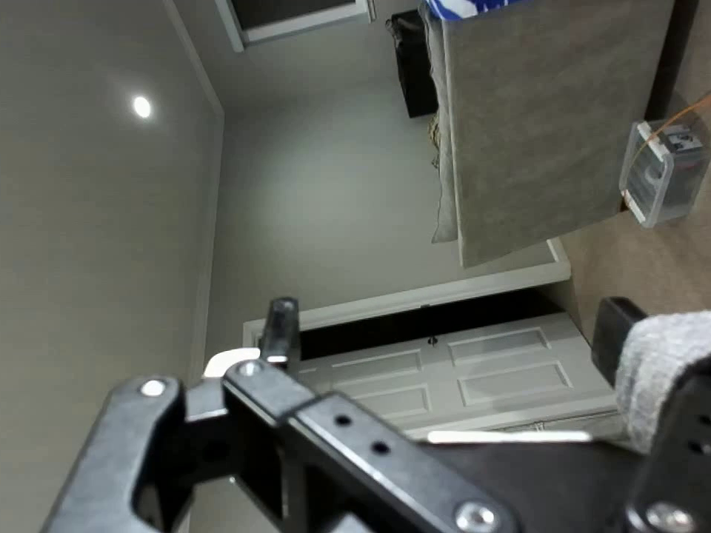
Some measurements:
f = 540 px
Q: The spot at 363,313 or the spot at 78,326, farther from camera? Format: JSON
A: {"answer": "spot at 363,313"}
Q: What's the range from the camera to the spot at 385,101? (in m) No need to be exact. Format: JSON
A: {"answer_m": 4.5}
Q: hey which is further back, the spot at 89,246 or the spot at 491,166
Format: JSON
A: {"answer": "spot at 89,246"}
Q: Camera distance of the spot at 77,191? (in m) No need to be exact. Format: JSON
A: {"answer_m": 2.5}
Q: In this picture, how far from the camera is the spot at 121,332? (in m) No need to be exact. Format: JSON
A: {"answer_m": 2.7}
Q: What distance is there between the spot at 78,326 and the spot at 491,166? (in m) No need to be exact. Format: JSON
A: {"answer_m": 1.9}
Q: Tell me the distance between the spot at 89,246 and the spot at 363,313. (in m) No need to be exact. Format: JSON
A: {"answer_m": 1.6}
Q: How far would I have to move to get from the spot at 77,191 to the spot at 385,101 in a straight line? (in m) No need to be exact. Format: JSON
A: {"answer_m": 2.7}
